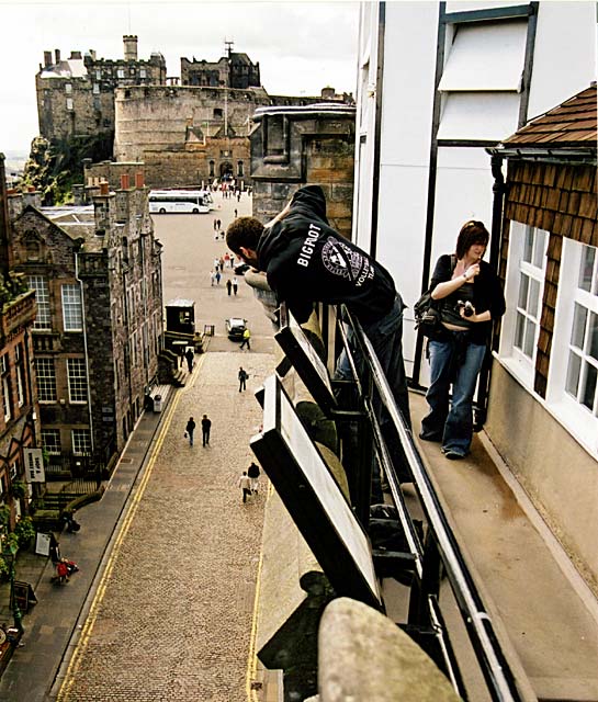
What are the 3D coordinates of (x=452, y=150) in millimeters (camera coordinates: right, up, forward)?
(1365, 1780, 6984)

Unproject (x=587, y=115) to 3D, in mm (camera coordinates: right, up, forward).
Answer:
(1731, 1412, 4715)

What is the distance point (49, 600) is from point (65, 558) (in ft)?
6.62

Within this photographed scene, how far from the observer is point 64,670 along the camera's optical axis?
15.5 meters

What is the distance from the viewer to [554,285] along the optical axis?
4.85 meters

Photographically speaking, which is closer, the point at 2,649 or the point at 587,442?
the point at 587,442

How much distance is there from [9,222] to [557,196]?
22556mm

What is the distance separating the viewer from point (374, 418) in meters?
3.18

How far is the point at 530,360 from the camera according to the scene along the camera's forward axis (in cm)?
559

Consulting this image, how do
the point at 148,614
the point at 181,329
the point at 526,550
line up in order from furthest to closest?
the point at 181,329 → the point at 148,614 → the point at 526,550

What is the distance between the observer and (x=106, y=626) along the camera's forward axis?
55.5 ft

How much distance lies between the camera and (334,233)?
390cm

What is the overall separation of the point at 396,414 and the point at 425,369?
527 cm

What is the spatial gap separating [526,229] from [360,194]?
4206 millimetres

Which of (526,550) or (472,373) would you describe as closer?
(526,550)

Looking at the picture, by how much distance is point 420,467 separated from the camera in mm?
2150

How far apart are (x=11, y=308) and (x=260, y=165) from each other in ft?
34.1

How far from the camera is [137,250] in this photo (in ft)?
102

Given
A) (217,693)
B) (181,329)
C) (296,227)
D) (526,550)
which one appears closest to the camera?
(296,227)

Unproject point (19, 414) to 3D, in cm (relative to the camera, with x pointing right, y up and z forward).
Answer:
(-757, -171, 2127)

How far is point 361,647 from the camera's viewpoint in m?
1.03

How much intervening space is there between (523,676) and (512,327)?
3286 mm

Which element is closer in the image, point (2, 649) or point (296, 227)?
point (296, 227)
